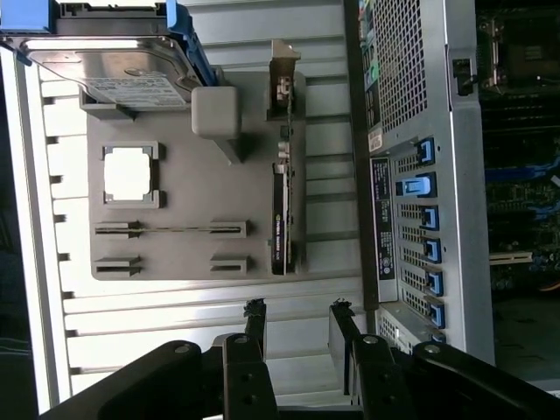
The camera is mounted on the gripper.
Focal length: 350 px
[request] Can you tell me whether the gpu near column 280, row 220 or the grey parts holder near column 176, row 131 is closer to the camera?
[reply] gpu
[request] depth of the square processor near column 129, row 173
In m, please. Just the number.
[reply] 0.33
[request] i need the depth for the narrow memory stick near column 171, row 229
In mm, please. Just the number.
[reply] 340
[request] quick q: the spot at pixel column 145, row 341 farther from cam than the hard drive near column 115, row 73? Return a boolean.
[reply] True
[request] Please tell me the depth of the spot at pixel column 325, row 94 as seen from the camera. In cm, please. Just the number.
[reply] 35
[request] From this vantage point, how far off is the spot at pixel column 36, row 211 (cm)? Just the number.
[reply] 35
